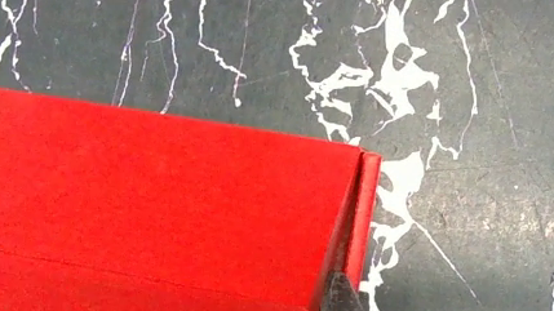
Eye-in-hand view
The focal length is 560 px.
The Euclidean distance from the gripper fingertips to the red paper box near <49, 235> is 6.6 cm.
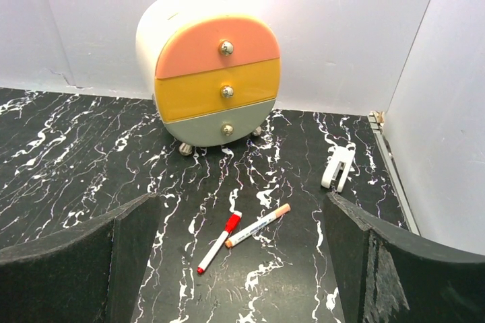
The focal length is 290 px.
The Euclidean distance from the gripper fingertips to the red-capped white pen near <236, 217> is 31.3 cm.
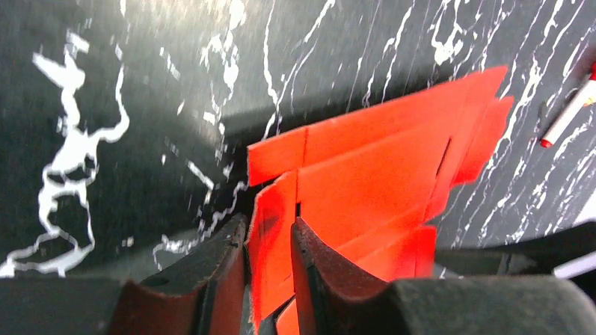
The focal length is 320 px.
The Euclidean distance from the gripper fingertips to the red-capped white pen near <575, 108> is 34.4 cm.
